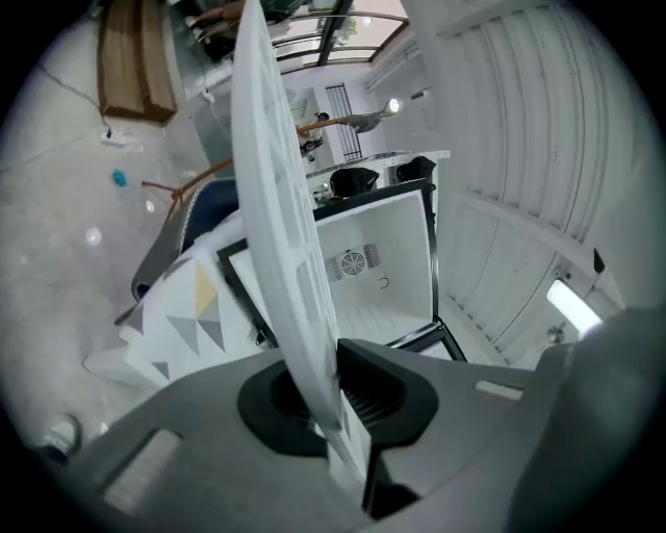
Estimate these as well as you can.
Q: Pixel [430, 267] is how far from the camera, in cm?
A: 36.4 cm
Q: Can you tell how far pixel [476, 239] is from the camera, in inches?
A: 65.7 in
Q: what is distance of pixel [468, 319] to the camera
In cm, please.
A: 219.2 cm
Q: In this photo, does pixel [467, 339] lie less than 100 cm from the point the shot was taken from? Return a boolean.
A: false
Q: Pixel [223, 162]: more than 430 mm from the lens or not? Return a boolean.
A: true
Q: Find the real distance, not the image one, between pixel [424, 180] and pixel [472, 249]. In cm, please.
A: 232.8 cm
